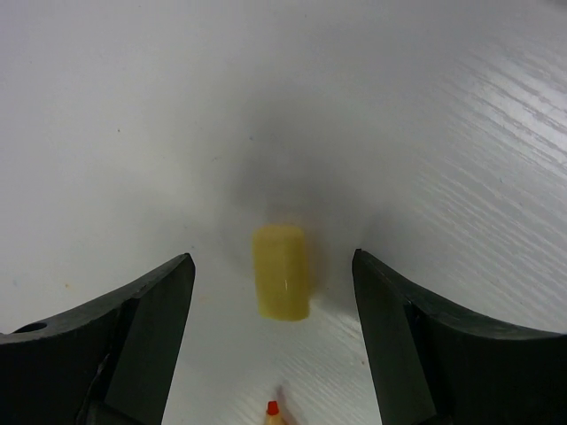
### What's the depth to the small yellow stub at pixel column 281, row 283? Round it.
Close to 16 cm.

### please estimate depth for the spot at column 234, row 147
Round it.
About 16 cm.

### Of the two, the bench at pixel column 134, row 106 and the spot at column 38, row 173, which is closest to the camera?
The bench at pixel column 134, row 106 is the nearer one.

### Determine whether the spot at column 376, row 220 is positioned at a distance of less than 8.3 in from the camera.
yes

